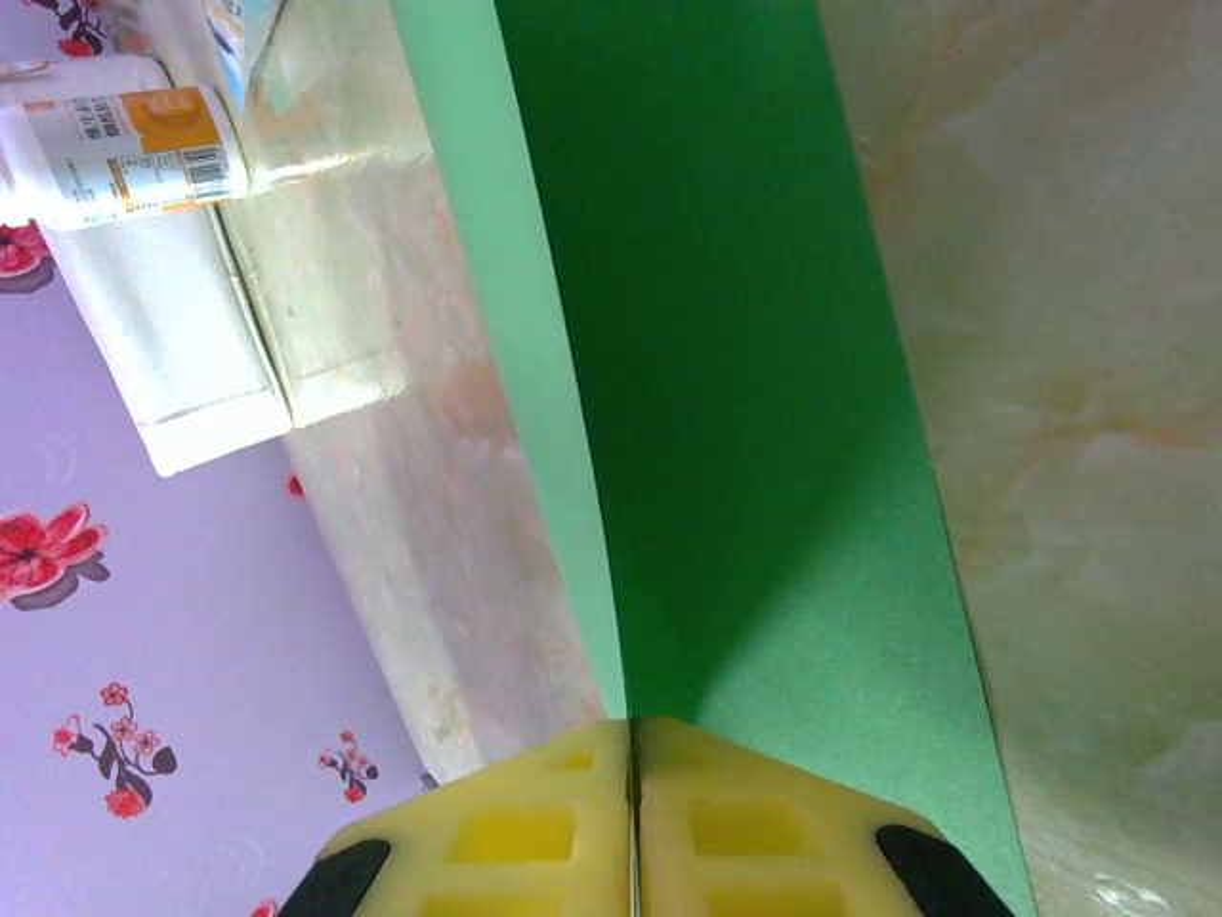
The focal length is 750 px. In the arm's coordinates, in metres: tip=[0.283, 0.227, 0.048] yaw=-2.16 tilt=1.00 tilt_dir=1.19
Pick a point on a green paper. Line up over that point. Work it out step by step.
Green paper: at (791, 610)
Spot straight below the gripper: (806, 644)
Error right in the picture ≈ -0.003 m
Error up in the picture ≈ 0.004 m
Picture right, in the arm's axes = (cos(yaw), sin(yaw)) = (cos(-2.16), sin(-2.16)) = (-0.556, -0.831)
Picture up, in the arm's axes = (-sin(yaw), cos(yaw)) = (0.831, -0.556)
Move = error right × picture right + error up × picture up = -0.003 × (-0.556, -0.831) + 0.004 × (0.831, -0.556) = (0.005, 0.000) m
New position = tip + move = (0.283, 0.227) + (0.005, 0.000) = (0.288, 0.227) m
Distance to move = √(0.005² + 0.000²) = 0.005 m
Lined up before the move (within 0.02 m)? 0.005 < 0.02, so yes
